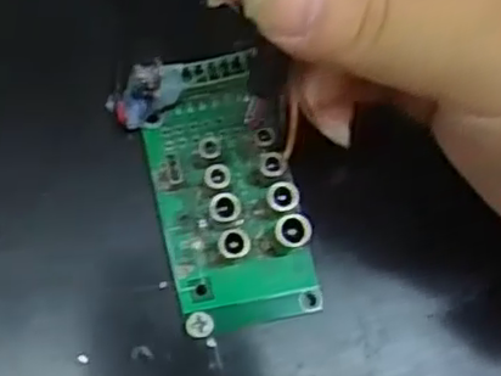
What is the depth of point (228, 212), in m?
0.215
